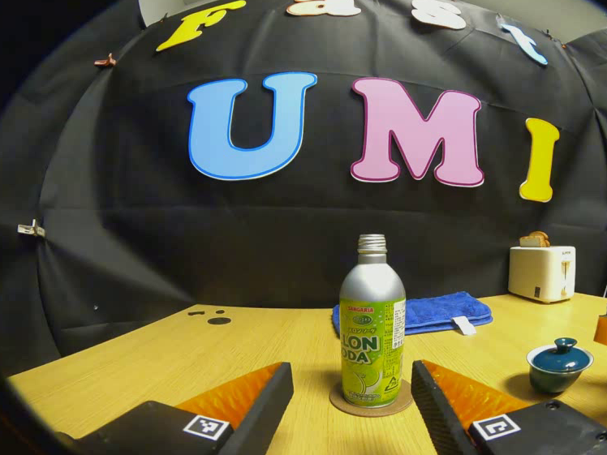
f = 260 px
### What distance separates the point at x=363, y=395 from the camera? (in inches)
7.2 in.

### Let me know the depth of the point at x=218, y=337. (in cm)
37.5 cm.

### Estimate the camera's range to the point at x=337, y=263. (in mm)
508 mm.

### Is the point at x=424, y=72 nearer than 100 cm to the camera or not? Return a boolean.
True

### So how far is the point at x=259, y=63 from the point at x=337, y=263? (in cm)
57.2 cm.

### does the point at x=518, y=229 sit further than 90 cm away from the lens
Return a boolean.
False

